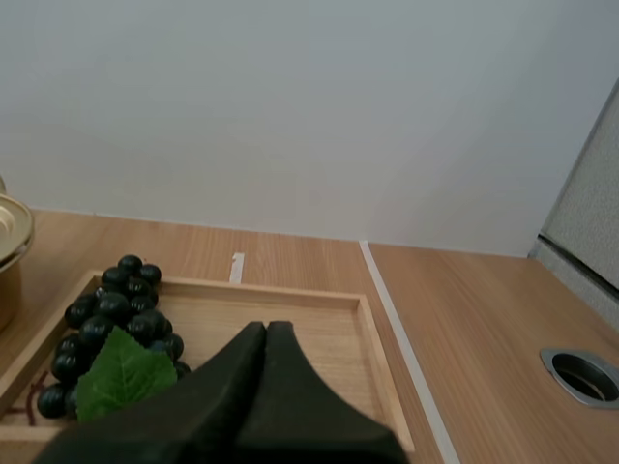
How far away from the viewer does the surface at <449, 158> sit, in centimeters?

47.6 centimeters

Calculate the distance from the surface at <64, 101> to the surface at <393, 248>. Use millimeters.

433 millimeters

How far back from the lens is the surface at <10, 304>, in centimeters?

29.1 centimeters

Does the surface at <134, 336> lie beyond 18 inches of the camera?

nope

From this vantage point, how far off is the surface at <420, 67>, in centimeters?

42.0 centimeters

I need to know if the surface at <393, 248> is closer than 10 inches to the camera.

nope

